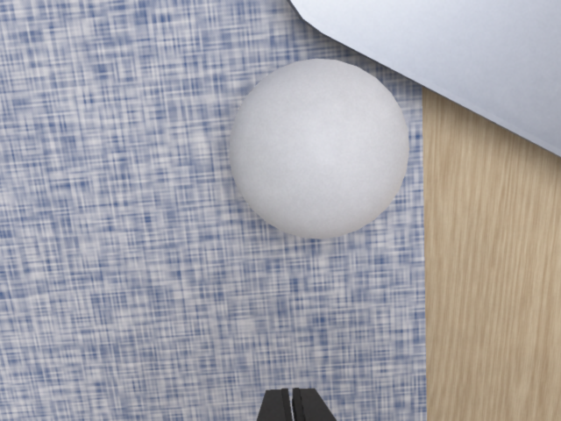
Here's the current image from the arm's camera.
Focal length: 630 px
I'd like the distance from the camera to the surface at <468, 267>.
Roughly 0.290 m
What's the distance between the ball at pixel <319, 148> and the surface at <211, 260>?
Roughly 0.101 m
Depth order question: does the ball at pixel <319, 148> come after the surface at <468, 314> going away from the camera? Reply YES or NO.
NO
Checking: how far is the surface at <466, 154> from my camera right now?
Roughly 0.275 m
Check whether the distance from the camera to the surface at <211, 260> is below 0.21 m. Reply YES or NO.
NO
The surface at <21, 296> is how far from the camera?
Roughly 0.286 m
